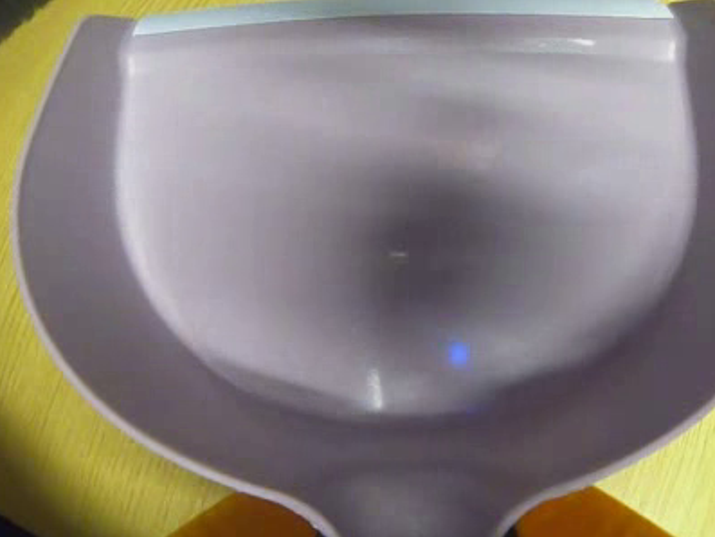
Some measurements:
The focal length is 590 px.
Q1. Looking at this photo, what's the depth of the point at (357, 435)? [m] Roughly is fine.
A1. 0.15 metres from the camera.

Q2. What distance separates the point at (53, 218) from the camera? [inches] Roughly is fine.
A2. It's about 6 inches away.

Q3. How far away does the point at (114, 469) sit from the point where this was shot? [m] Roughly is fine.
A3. Maybe 0.22 metres.

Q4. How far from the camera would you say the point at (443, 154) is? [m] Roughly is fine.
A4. Looks like 0.17 metres.

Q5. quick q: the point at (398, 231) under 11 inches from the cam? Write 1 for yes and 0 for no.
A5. 1

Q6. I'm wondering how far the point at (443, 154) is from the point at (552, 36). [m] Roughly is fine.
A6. ~0.06 metres

